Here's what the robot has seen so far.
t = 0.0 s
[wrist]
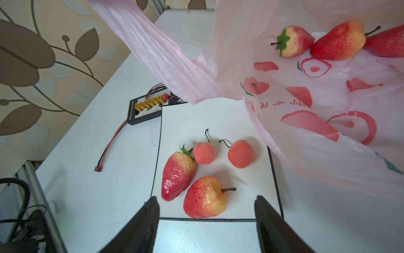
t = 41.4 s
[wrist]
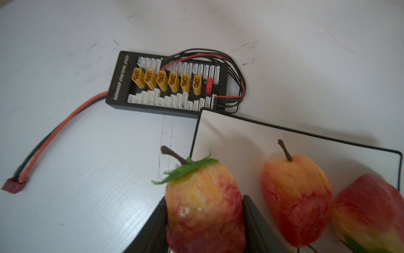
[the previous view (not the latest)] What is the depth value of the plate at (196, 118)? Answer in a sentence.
From the lens, the plate at (196, 118) is about 310 mm away.
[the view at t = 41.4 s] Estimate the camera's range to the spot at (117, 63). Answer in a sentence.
The depth at the spot at (117, 63) is 175 mm.
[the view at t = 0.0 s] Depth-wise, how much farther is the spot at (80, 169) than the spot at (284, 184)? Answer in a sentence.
The depth of the spot at (80, 169) exceeds that of the spot at (284, 184) by 160 mm.
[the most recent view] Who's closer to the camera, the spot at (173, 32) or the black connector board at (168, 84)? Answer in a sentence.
In the depth comparison of the spot at (173, 32) and the black connector board at (168, 84), the closer one is the black connector board at (168, 84).
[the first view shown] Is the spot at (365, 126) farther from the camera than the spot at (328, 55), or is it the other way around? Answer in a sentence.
Of the pair the spot at (365, 126) and the spot at (328, 55), the one farther out is the spot at (328, 55).
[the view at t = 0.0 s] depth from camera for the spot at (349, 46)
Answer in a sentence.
The distance between the lens and the spot at (349, 46) is 236 mm.
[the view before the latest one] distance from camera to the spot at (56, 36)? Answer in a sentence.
The spot at (56, 36) sits 427 mm from the camera.
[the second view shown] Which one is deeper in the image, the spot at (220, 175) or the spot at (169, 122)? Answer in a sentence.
Between the spot at (169, 122) and the spot at (220, 175), the object deeper in the scene is the spot at (169, 122).
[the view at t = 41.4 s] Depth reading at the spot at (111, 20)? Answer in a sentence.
Seen from the camera, the spot at (111, 20) lies at a depth of 208 mm.
